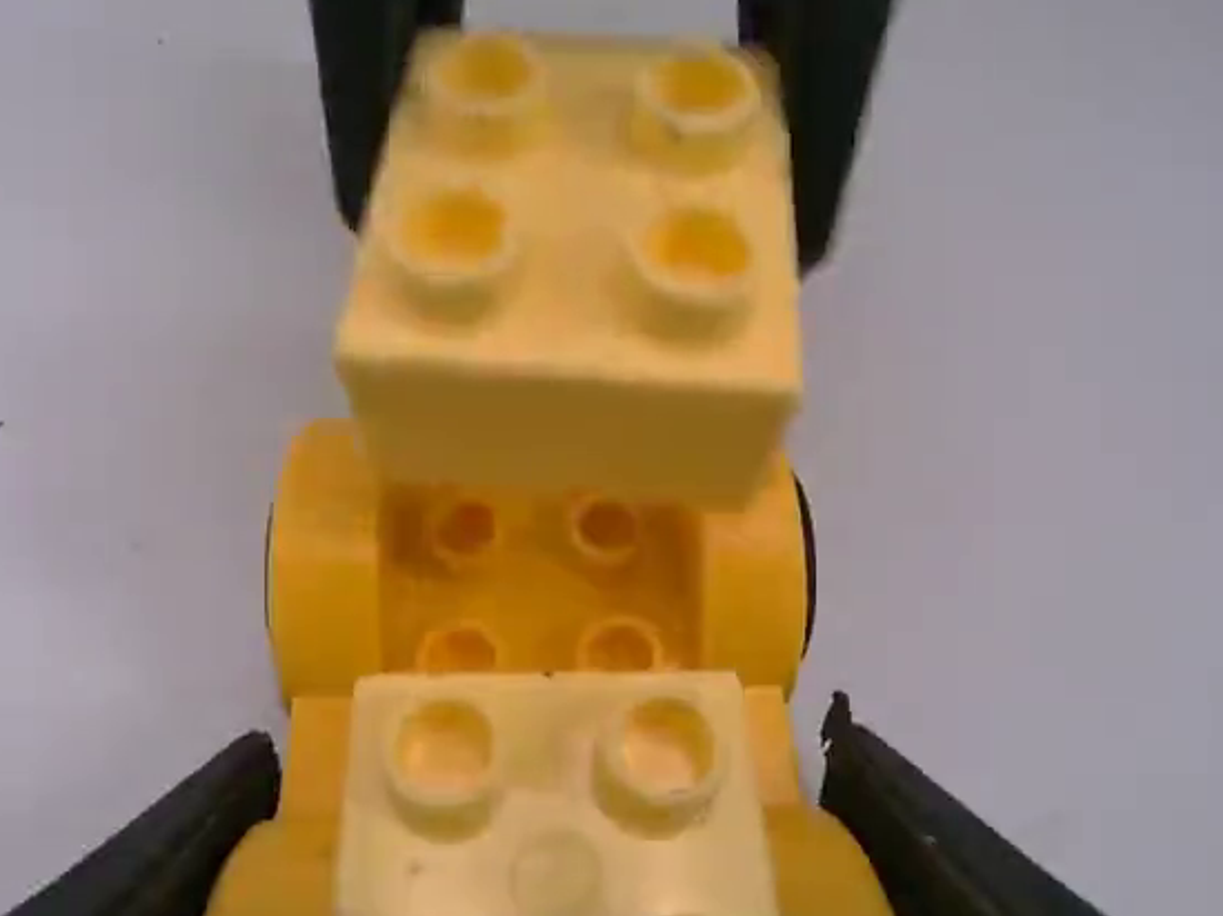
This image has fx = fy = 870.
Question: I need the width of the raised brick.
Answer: 3.3 centimetres.

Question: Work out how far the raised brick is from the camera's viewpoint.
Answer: 6.4 centimetres.

